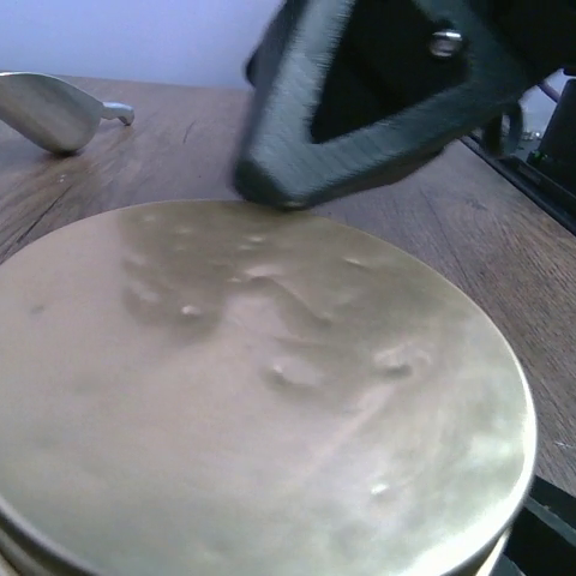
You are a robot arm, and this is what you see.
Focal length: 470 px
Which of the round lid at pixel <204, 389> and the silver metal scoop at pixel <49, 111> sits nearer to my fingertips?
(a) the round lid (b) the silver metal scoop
(a)
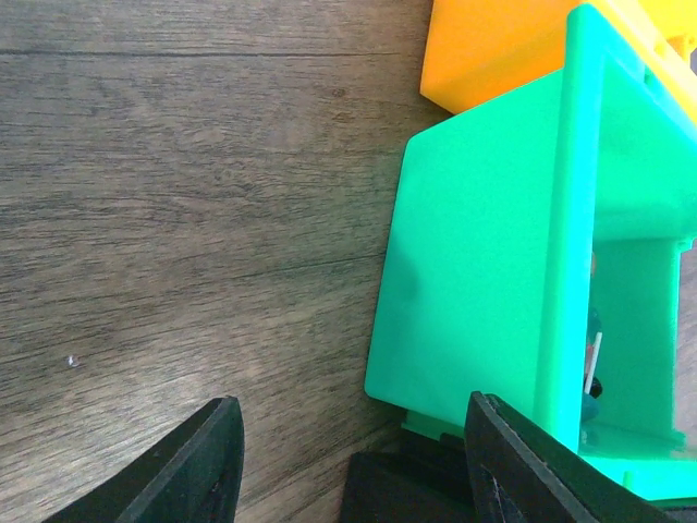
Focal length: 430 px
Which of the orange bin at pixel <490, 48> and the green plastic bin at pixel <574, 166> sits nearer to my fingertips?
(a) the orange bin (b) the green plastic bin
(b)
